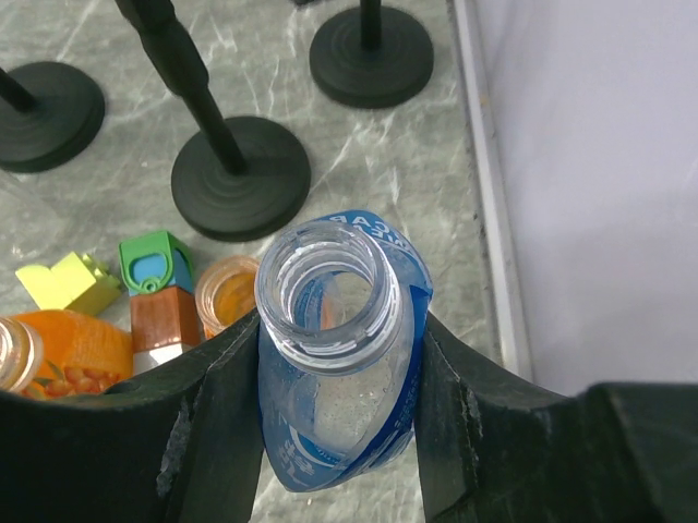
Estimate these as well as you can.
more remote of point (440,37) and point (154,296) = Point (440,37).
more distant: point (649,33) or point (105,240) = Point (105,240).
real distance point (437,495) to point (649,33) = 204 millimeters.
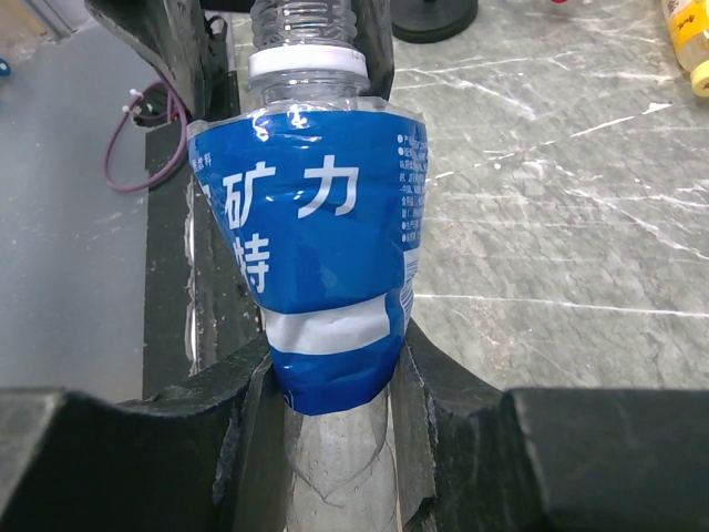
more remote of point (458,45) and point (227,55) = Point (227,55).
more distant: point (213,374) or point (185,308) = Point (185,308).
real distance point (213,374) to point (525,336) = 303 millimeters.
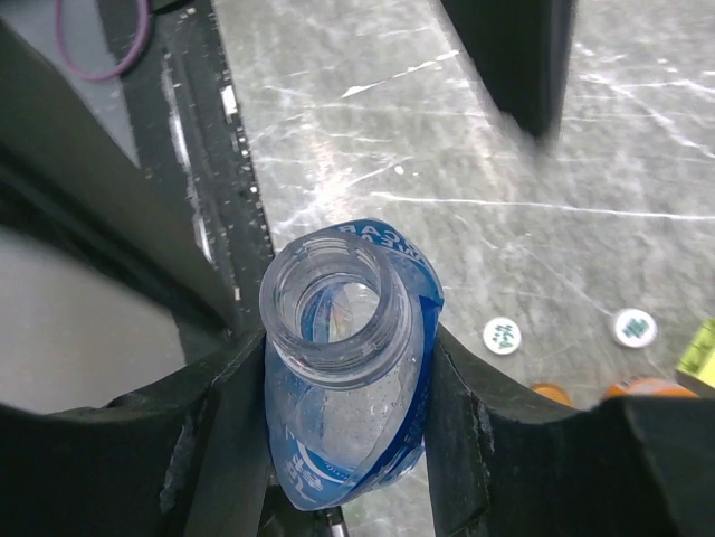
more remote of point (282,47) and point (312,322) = Point (282,47).
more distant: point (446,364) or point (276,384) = Point (276,384).
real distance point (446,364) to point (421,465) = 316 millimeters.
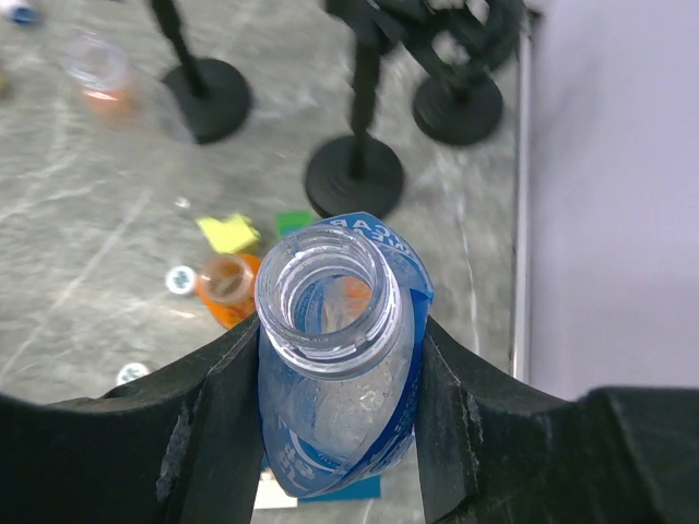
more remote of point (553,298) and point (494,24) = Point (553,298).
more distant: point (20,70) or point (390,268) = Point (20,70).
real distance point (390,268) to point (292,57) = 475 millimeters.
